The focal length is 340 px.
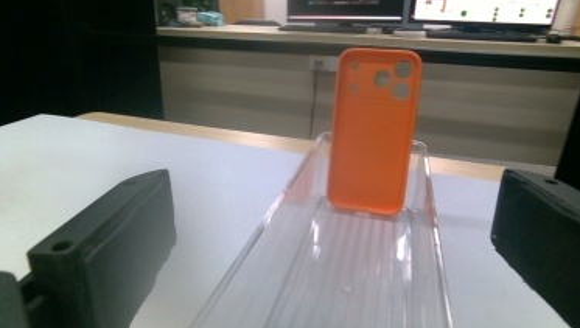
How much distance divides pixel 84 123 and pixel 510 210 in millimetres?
641

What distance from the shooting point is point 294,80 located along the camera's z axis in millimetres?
1545

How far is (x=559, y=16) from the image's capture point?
1439 mm

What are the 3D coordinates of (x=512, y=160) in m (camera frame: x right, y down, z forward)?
(0.969, -0.013, 1.428)

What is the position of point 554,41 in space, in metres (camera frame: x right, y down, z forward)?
(1.072, -0.498, 1.310)

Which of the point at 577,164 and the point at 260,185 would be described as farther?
the point at 577,164

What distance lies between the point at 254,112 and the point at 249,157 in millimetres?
1253

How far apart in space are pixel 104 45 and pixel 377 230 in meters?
1.462

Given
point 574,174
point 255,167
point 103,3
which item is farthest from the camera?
point 103,3

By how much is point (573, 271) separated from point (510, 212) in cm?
1.9

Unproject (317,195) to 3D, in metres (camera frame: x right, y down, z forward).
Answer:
(0.030, 0.033, 0.359)

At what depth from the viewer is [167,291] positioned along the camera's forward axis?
24.7 cm

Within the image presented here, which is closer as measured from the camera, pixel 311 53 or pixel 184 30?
pixel 311 53

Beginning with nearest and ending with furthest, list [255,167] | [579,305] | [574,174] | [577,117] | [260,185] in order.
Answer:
[579,305], [260,185], [255,167], [577,117], [574,174]

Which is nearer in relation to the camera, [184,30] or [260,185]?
[260,185]

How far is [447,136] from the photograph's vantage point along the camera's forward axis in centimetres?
147.1

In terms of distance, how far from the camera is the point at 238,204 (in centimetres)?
35.2

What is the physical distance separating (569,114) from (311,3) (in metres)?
1.273

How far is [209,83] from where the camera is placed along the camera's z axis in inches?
66.32

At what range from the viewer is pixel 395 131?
312mm

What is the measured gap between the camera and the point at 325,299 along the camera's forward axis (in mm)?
238

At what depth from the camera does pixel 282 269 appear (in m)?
0.266

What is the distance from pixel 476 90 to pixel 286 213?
1.403 m
